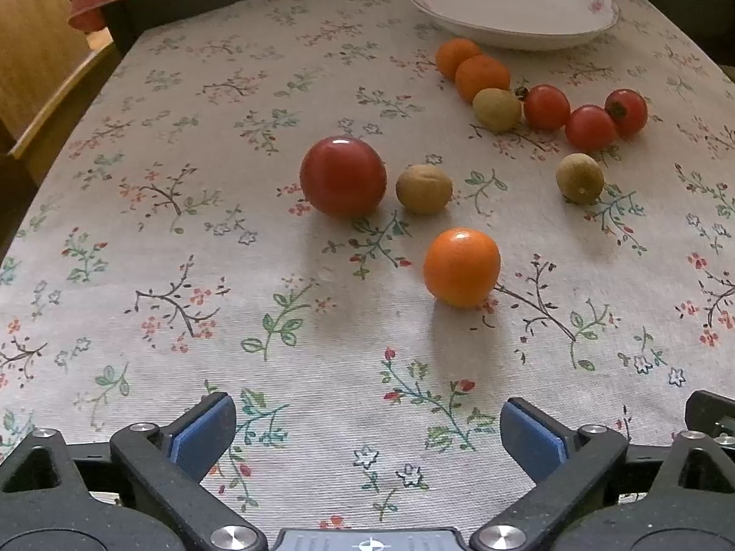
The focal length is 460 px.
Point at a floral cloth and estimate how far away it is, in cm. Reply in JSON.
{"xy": [170, 267], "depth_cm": 22.9}
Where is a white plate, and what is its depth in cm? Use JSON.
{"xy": [495, 2], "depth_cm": 35.1}
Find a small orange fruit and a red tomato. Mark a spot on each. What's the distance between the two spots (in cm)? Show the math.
Small orange fruit: pixel (461, 267), depth ≈ 18.2 cm
Red tomato: pixel (627, 110), depth ≈ 23.0 cm
Gap in the image plane ≈ 15.8 cm
Depth gap = 23.0 - 18.2 = 4.8 cm
Straight-line distance = sqrt(gap in the image plane^2 + depth gap^2) = sqrt(15.8^2 + 4.8^2) = 16.5 cm
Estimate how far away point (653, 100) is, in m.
0.266
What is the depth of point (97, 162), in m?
0.292
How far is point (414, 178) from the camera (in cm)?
21.5
